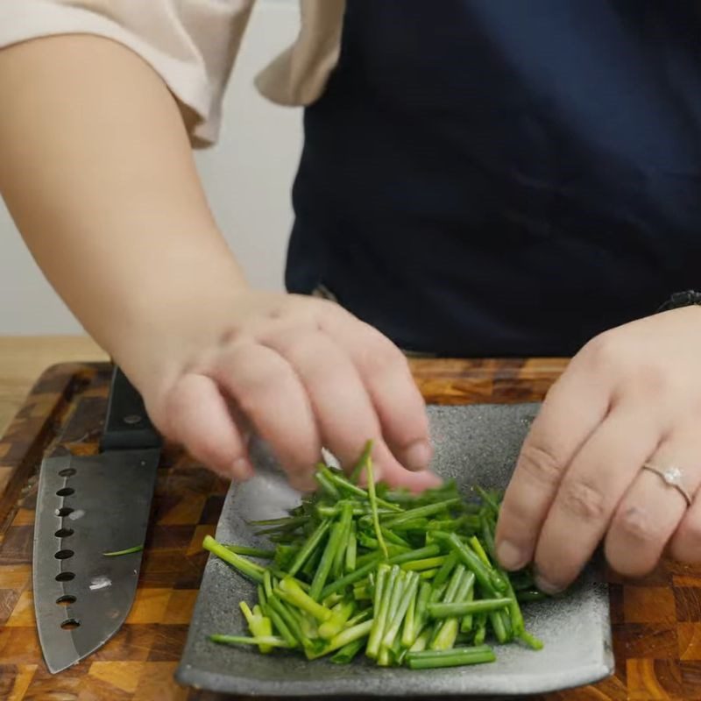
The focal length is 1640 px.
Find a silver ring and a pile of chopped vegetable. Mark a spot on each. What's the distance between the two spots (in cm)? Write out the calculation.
Silver ring: pixel (670, 478), depth ≈ 57.5 cm
Pile of chopped vegetable: pixel (382, 577), depth ≈ 59.6 cm
Difference across the image ≈ 10.7 cm
Depth difference = 59.6 - 57.5 = 2.1 cm
Total distance = √(difference across the image² + depth difference²) = √(10.7² + 2.1²) = 10.9 cm
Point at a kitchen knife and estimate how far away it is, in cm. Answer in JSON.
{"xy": [94, 530], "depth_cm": 67.4}
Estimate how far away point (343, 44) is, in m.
0.80
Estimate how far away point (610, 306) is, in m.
0.82
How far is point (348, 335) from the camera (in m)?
0.61
